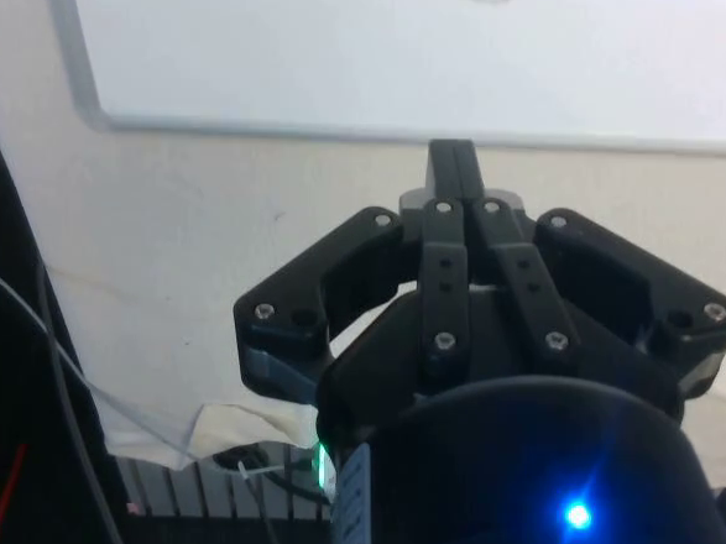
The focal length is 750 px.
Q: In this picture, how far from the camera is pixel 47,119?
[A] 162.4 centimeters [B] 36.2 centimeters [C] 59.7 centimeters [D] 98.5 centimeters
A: C
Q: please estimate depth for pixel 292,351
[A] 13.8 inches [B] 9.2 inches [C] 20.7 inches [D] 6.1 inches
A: D
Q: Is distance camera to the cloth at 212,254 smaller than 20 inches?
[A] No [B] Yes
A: A
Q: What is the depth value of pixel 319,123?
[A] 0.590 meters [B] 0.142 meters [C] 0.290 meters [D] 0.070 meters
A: A
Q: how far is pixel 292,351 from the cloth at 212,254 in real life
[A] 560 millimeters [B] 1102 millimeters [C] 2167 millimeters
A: A
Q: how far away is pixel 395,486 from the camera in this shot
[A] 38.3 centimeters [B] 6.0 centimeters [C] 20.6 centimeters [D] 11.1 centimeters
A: D
